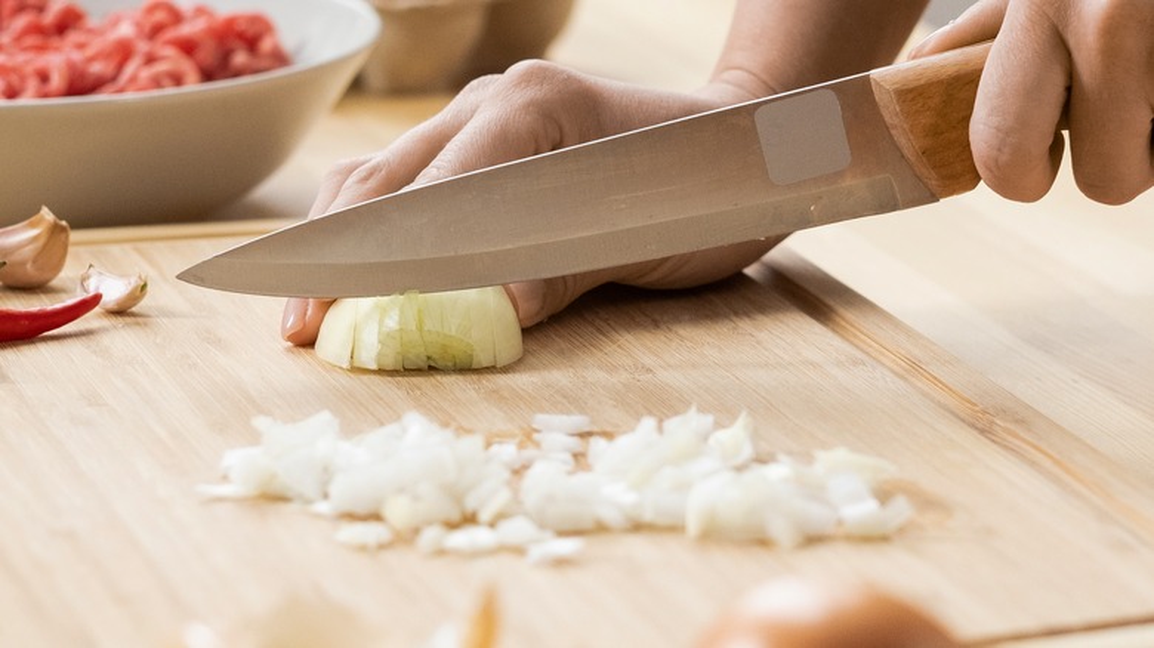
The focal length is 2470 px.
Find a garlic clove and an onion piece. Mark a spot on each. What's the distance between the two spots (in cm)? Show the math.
Garlic clove: pixel (114, 289), depth ≈ 70.6 cm
Onion piece: pixel (422, 332), depth ≈ 66.4 cm
Offset in the image plane ≈ 9.2 cm
Depth offset = 70.6 − 66.4 = 4.2 cm
Straight-line distance = √(offset in the image plane² + depth offset²) = √(9.2² + 4.2²) = 10.1 cm
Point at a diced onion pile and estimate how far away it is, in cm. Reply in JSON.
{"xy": [557, 486], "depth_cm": 58.2}
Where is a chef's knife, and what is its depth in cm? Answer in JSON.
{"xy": [641, 193], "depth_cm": 66.1}
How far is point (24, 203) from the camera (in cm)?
77.0
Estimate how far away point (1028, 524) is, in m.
0.589
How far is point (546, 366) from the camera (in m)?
0.674
